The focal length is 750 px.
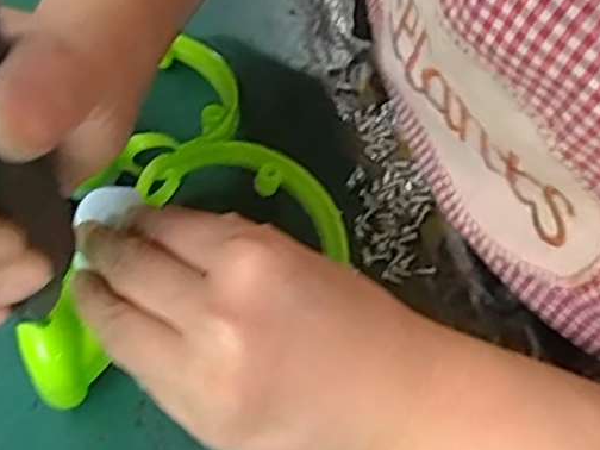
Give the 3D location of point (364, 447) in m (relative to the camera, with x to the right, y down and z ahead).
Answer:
(0.019, 0.069, 0.236)

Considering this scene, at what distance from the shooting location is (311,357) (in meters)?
0.218

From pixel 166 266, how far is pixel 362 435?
0.259 feet

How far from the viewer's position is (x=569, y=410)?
23.1 cm

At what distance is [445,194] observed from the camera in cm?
30.0

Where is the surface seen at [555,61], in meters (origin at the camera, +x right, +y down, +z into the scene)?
(0.057, -0.038, 0.183)

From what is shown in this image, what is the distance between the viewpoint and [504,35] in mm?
191

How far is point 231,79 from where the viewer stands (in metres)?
0.352

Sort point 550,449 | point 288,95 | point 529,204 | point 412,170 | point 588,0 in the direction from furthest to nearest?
1. point 288,95
2. point 412,170
3. point 529,204
4. point 550,449
5. point 588,0

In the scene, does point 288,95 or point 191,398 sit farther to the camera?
point 288,95

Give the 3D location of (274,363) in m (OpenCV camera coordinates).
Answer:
(-0.008, 0.039, 0.211)

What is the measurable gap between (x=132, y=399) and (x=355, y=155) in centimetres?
15.4

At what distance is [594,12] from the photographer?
0.169m

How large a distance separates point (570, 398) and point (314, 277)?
0.084 m

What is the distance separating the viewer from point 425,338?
0.781 feet

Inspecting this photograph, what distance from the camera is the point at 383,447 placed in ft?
0.771

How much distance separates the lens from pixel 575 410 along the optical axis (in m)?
0.231

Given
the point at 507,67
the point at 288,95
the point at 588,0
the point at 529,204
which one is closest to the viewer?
the point at 588,0

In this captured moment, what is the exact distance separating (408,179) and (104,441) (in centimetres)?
17.5

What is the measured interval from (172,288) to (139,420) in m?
0.091

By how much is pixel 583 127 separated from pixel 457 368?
8.3 cm

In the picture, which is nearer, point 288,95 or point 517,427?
point 517,427

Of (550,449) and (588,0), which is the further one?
(550,449)
